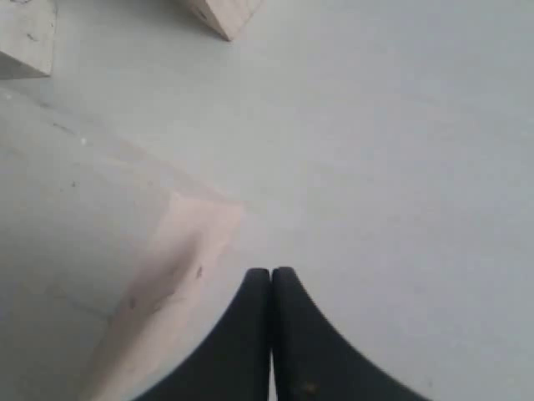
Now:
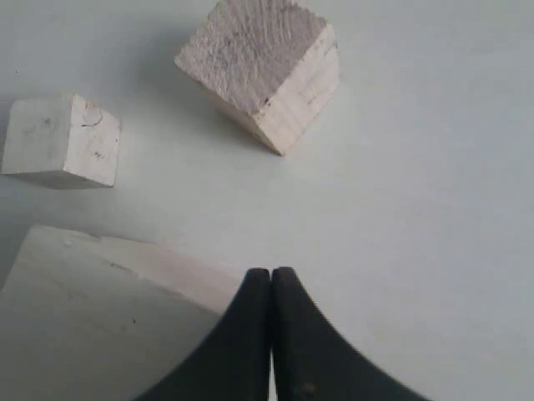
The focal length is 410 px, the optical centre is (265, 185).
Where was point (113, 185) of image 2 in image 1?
[50, 74]
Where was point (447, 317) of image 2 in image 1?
[384, 193]
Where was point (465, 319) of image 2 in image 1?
[400, 194]
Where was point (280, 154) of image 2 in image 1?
[228, 40]
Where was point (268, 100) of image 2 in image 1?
out of view
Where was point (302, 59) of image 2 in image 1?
out of view
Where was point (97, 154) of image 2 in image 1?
[29, 36]
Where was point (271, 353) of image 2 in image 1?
on the gripper
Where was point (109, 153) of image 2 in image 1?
[44, 37]
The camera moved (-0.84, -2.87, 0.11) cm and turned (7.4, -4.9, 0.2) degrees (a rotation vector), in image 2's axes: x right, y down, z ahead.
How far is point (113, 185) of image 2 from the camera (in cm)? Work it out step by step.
In image 1: (50, 74)
Lens distortion: small
With the camera's turn undone = (50, 74) rotated by (-7.4, 4.9, -0.2) degrees = (97, 133)
Disparity in y = 133 - 185 = -52 px
Pixels from centre = 133 - 185 = -52 px
Depth = (focal length * move down - pixels from centre * move ahead) / disparity = (410 * (-2.87) - (-52) * 0.11) / (-52) = (-1176.7 - (-5.72)) / (-52) = -1170.98 / (-52) = 22.5 cm
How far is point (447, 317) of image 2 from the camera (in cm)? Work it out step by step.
In image 1: (384, 193)
Lens distortion: small
With the camera's turn undone = (384, 193) rotated by (-7.4, 4.9, -0.2) degrees = (425, 247)
Disparity in y = 247 - 317 = -70 px
Pixels from centre = 247 - 185 = 62 px
Depth = (focal length * move down - pixels from centre * move ahead) / disparity = (410 * (-2.87) - 62 * 0.11) / (-70) = (-1176.7 - 6.82) / (-70) = -1183.52 / (-70) = 16.9 cm
